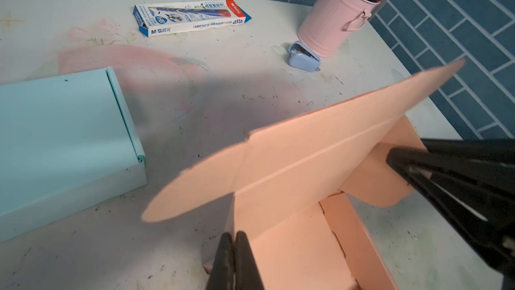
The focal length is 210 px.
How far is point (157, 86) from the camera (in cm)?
27.3
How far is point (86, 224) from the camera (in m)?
0.182
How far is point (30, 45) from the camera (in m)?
0.244
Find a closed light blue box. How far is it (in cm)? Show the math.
Position in the image: (33, 144)
Opposite edges: (22, 81), (46, 224)
Span in the image = sqrt((46 - 22)**2 + (224 - 81)**2) = 145 px
Physical span ~ 11.4 cm
Distance from the camera = focal length * physical span / span in the image = 210 * 11.4 / 145 = 16.5 cm
